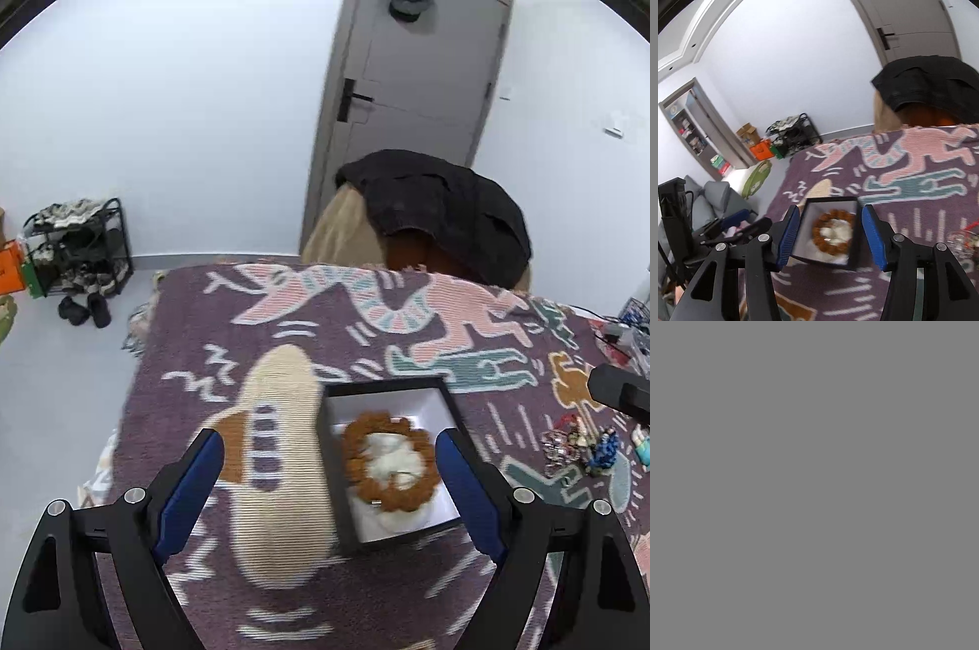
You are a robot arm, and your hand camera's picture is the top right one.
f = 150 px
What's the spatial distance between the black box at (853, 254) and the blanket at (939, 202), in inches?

6.9

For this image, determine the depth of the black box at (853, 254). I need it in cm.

18.5

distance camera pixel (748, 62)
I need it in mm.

1502

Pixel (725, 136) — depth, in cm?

239.0

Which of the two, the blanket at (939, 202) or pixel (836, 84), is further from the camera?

pixel (836, 84)

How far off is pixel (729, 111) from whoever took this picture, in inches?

86.2

